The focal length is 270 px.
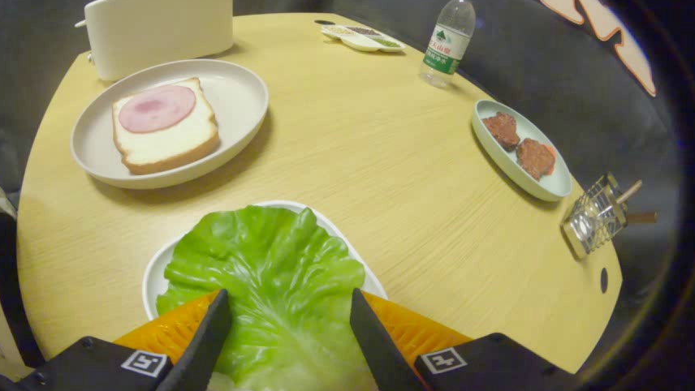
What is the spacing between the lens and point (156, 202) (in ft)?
0.553

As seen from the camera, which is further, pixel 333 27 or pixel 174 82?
pixel 333 27

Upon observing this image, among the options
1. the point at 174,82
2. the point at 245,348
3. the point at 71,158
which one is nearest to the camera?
the point at 245,348

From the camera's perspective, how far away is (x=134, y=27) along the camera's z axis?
183 mm

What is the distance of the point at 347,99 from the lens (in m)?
0.315

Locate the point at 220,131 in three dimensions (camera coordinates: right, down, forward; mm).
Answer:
(-114, -68, 216)

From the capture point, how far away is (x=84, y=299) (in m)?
0.102

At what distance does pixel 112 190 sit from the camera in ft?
0.524

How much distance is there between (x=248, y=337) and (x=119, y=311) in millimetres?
96

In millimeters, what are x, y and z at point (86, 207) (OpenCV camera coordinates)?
(-215, 12, 142)

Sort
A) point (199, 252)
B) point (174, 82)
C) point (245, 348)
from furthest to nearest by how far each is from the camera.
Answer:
point (174, 82), point (199, 252), point (245, 348)

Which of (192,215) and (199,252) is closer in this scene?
(199,252)

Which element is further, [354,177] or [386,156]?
[386,156]

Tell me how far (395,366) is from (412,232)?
0.483ft

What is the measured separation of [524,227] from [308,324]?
26.9 centimetres

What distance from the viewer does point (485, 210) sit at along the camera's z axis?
0.847 feet

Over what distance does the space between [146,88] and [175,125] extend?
118 millimetres

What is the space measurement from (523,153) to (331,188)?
0.984ft

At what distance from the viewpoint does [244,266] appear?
139mm

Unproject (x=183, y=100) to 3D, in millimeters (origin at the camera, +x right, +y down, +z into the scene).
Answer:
(-156, -109, 209)

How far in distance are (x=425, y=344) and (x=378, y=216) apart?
13.6 cm

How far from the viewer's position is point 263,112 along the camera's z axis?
20.9 centimetres

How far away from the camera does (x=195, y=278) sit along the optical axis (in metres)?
0.128
